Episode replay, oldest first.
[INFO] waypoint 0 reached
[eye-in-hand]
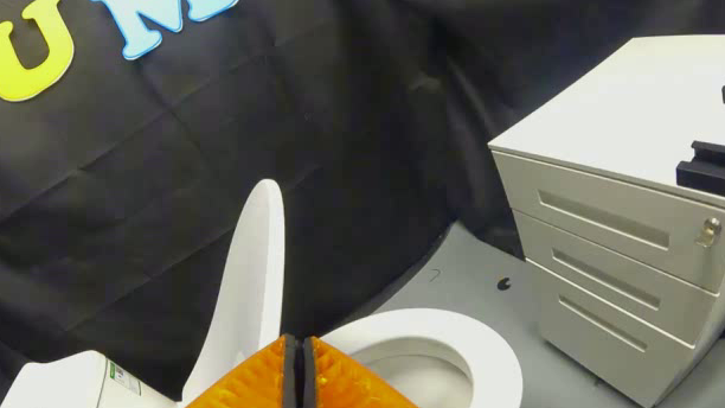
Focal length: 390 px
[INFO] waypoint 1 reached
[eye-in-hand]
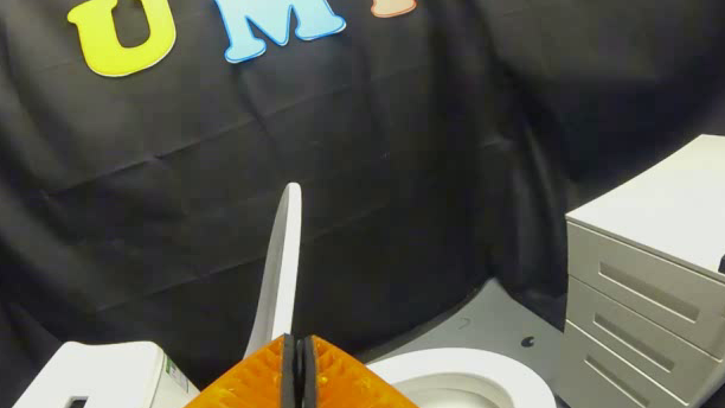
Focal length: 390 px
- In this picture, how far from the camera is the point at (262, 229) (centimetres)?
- 101.0 cm.
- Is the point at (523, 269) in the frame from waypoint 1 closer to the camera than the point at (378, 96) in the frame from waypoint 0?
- No.
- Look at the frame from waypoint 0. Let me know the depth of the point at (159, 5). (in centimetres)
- 79.5 cm.
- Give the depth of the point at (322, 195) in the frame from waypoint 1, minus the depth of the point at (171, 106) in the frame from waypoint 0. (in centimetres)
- 18.9 cm.
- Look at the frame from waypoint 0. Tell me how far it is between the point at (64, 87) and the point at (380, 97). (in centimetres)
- 90.7 cm.
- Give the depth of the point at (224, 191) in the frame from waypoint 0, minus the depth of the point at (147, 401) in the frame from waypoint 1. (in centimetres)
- 62.9 cm.
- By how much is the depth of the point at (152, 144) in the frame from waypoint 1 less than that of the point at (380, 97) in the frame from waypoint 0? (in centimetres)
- 25.6 cm.
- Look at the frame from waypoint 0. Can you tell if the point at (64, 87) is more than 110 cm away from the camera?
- No.
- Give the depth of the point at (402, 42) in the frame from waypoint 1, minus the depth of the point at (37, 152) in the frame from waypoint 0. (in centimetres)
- 36.0 cm.
